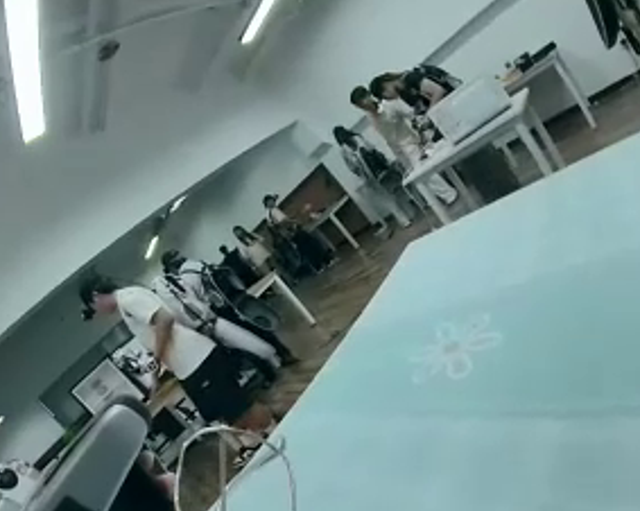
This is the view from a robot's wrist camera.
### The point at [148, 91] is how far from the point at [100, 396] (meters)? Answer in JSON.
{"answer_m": 3.699}

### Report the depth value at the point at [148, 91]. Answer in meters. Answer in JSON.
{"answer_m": 3.860}

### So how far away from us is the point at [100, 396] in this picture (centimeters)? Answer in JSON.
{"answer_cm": 174.6}

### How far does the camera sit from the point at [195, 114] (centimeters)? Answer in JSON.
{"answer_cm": 422.7}

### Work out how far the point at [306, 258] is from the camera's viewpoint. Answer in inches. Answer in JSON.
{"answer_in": 207.6}

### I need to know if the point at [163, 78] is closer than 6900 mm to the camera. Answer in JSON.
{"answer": true}

